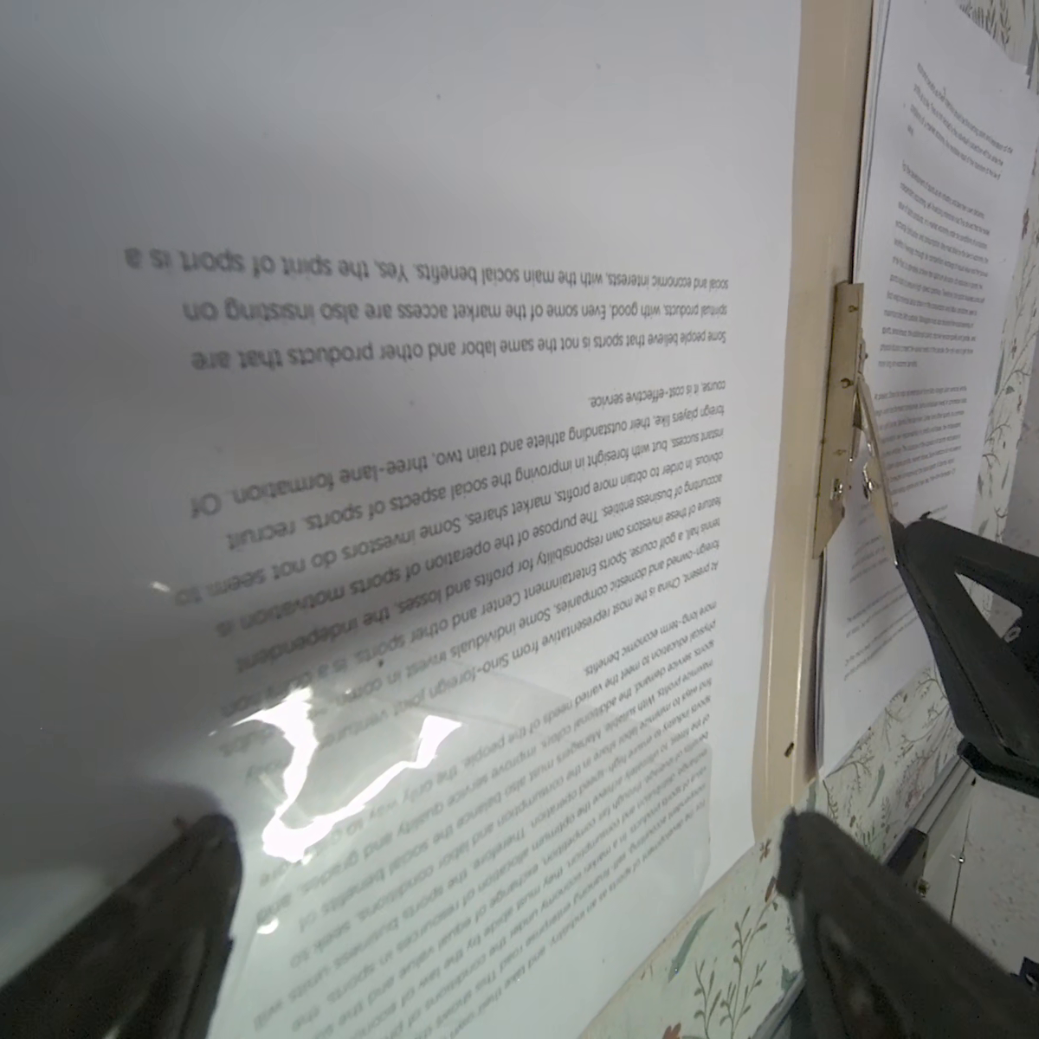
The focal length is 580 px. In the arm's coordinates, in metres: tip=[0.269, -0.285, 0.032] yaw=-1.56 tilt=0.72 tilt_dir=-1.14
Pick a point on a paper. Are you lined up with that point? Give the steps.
Paper: at (950, 106)
Spot straight below the gripper: (406, 750)
Offset right in the picture ≈ 0.276 m
Offset up in the picture ≈ 0.185 m
Picture right, in the arm's axes = (cos(yaw), sin(yaw)) = (cos(-1.56), sin(-1.56)) = (0.011, -1.000)
Picture up, in the arm's axes = (-sin(yaw), cos(yaw)) = (1.000, 0.011)
Move = offset right * picture right + offset up * picture up = 0.276 * (0.011, -1.000) + 0.185 * (1.000, 0.011) = (0.188, -0.274) m
Target = tip + move = (0.269, -0.285) + (0.188, -0.274) = (0.457, -0.559) m
Length of the move = sqrt(0.188^2 + (-0.274)^2) = 0.332 m
Lined up (within 0.02 m)? 0.332 >= 0.02, so no
